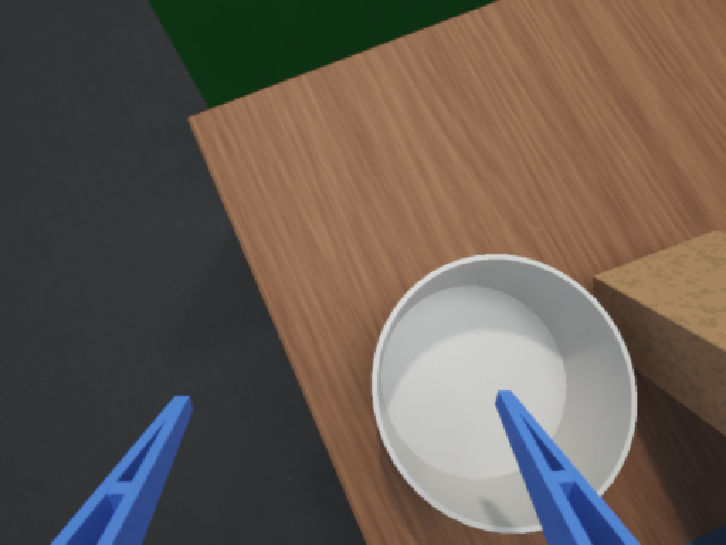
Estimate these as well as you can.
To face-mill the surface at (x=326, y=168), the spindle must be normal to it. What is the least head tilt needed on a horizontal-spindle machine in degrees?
90
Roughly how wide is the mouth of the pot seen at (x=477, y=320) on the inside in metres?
0.103
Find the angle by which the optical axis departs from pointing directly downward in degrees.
11
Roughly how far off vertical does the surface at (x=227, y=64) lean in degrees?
0
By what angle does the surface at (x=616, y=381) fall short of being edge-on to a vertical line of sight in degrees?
4
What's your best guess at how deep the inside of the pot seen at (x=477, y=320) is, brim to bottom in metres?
0.039
